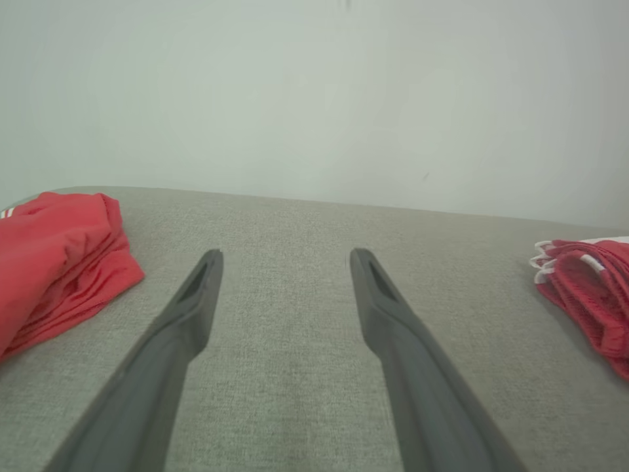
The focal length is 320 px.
I want to know how far the point at (152,123) is from the camera. 49.0 centimetres.
Next, the distance between the point at (152,123) and the point at (29,339). 41.5 centimetres.
What is the depth value of the point at (263,129)? 51.4 centimetres.
